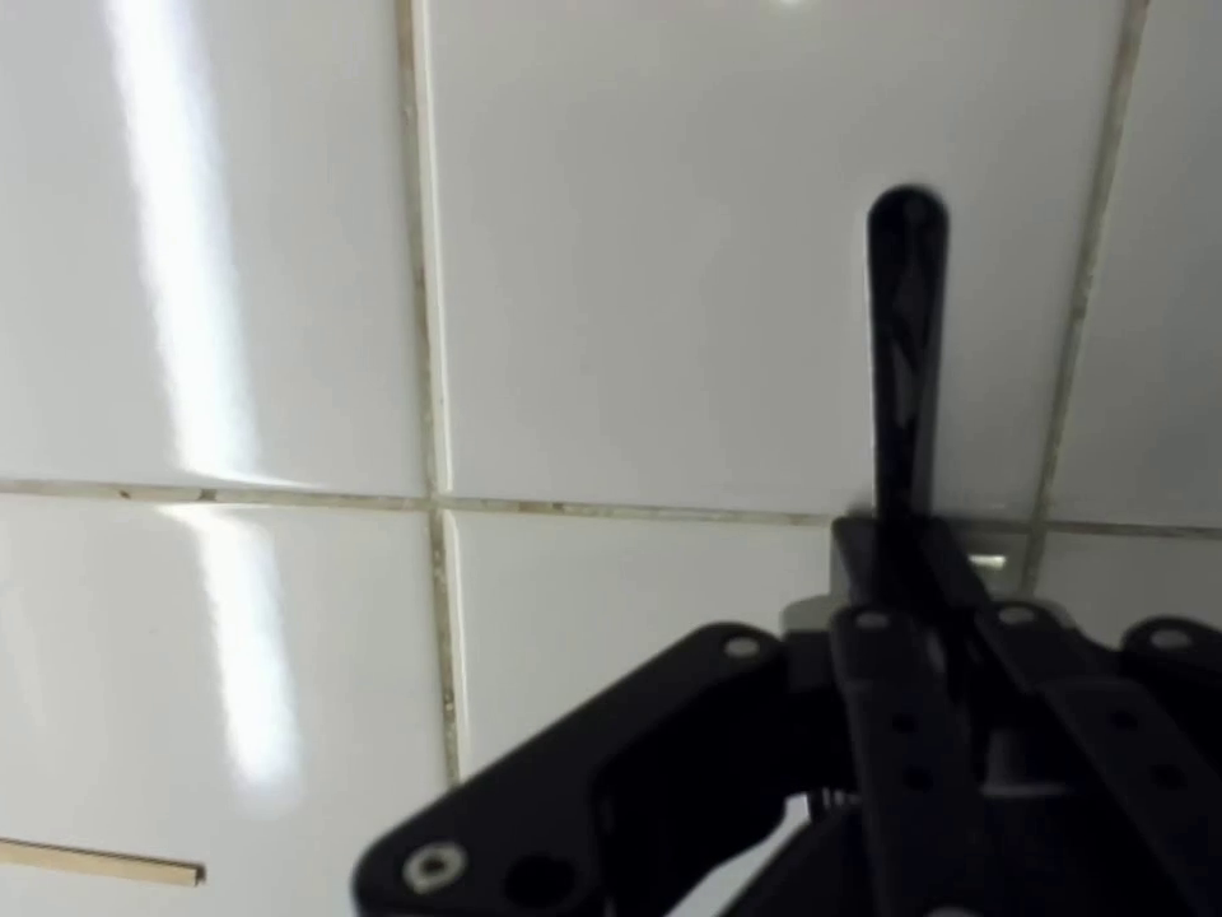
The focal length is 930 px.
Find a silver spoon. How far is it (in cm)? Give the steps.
Pixel: (906, 331)
Endpoints: (907, 185), (907, 517)
Apparent size = 517 - 185 = 332 px
True size ≈ 5.6 cm
Depth = focal length * true size / apparent size = 930 * 5.6 / 332 = 15.7 cm
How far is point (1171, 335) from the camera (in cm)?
15.8
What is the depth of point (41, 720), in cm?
18.6
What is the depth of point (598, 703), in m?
0.109
